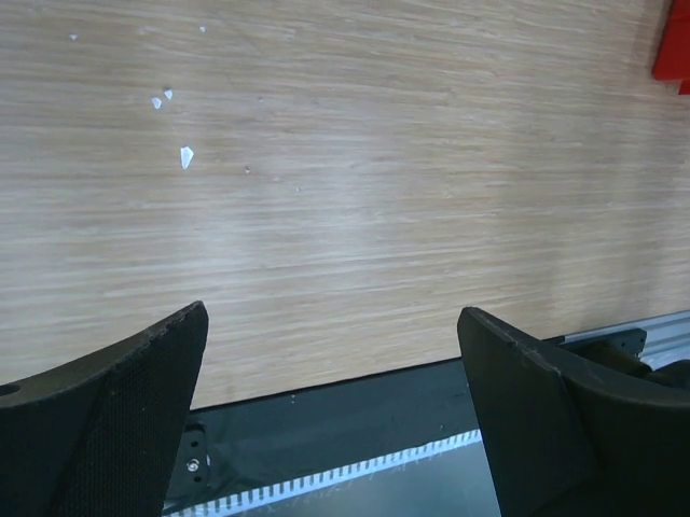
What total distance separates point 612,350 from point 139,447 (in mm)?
611

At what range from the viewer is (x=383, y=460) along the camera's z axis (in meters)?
0.484

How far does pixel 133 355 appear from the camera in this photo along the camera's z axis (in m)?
0.096

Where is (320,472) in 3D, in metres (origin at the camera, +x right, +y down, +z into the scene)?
(-0.027, 0.228, 0.454)

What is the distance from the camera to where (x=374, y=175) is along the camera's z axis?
1.246ft

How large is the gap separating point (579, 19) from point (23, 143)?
0.493 metres

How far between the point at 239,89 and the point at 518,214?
313 mm

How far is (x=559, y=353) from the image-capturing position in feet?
0.320

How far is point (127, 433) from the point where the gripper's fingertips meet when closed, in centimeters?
7.5

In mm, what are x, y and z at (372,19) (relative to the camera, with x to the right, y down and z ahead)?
(21, -194, 339)

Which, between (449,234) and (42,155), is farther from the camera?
(449,234)

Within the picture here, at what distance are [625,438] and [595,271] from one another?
21.60 inches

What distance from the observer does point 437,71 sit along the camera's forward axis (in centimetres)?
37.3

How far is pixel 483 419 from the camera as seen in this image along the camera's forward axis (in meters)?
0.126

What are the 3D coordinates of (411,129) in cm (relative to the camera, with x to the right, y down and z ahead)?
(5.9, -11.8, 38.0)

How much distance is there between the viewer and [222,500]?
416 mm

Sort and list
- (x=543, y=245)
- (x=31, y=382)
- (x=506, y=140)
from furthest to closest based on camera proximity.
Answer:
(x=543, y=245), (x=506, y=140), (x=31, y=382)

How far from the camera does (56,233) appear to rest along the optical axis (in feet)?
0.979

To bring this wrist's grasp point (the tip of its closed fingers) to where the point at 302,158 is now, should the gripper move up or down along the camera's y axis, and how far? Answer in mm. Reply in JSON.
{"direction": "up", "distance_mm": 103}

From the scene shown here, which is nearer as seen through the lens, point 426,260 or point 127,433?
point 127,433

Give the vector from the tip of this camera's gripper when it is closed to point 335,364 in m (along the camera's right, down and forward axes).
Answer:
(-0.007, 0.086, 0.276)

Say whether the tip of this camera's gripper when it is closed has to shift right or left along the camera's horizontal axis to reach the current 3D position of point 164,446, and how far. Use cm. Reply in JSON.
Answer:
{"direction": "left", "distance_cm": 4.5}

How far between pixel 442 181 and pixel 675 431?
1.218 feet

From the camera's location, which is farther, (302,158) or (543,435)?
(302,158)

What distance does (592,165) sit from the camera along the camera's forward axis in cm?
48.0

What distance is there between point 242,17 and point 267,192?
128 millimetres

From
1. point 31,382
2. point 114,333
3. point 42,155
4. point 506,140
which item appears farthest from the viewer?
point 506,140
